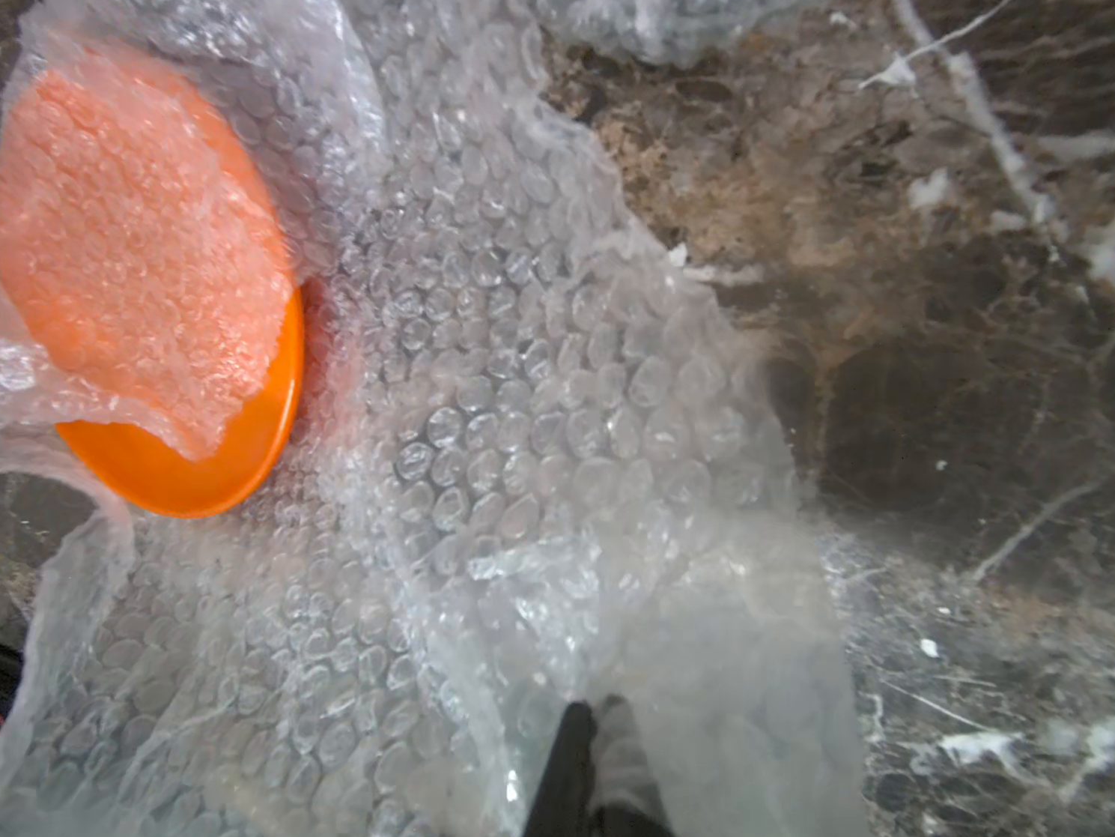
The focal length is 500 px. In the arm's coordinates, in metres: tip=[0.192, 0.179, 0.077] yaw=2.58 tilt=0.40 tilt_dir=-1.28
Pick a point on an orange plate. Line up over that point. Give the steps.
Orange plate: at (190, 476)
Going straight down, the gripper lands at: (666, 567)
Gap right in the image ≈ -0.184 m
Gap up in the image ≈ 0.017 m
Image right, in the arm's axes = (cos(yaw), sin(yaw)) = (cos(2.58), sin(2.58)) = (-0.846, 0.533)
Image up, in the arm's axes = (-sin(yaw), cos(yaw)) = (-0.533, -0.846)
Move = gap right · image right + gap up · image up = -0.184 · (-0.846, 0.533) + 0.017 · (-0.533, -0.846) = (0.147, -0.112) m
Target = tip + move = (0.192, 0.179) + (0.147, -0.112) = (0.339, 0.067) m
Length of the move = √(0.147² + (-0.112)²) = 0.185 m
Lined up before moving (within 0.02 m)? 0.185 ≥ 0.02, so no
